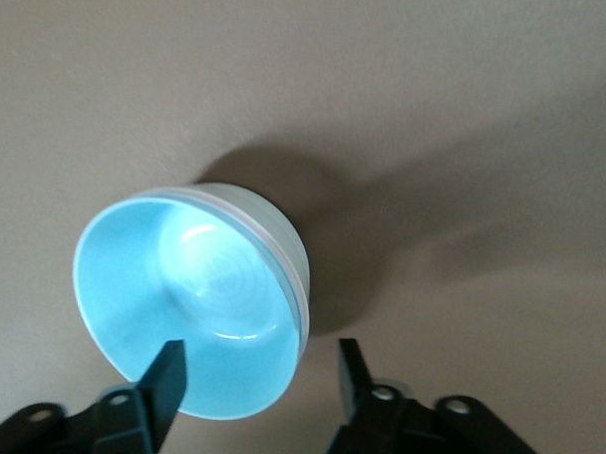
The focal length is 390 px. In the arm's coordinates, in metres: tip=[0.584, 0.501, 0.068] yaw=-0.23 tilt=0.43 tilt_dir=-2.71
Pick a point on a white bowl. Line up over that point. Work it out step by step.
White bowl: at (287, 239)
Going straight down, the gripper lands at: (304, 282)
Gap right in the image: about -0.003 m
Gap up in the image: about 0.037 m
Image right, in the arm's axes = (cos(yaw), sin(yaw)) = (cos(-0.23), sin(-0.23)) = (0.974, -0.228)
Image up, in the arm's axes = (-sin(yaw), cos(yaw)) = (0.228, 0.974)
Move = gap right * image right + gap up * image up = -0.003 * (0.974, -0.228) + 0.037 * (0.228, 0.974) = (0.006, 0.037) m
Goal = tip + move = (0.584, 0.501) + (0.006, 0.037) = (0.590, 0.538) m
Length of the move = sqrt(0.006^2 + 0.037^2) = 0.037 m
Lined up before moving (within 0.02 m)? 0.037 >= 0.02, so no
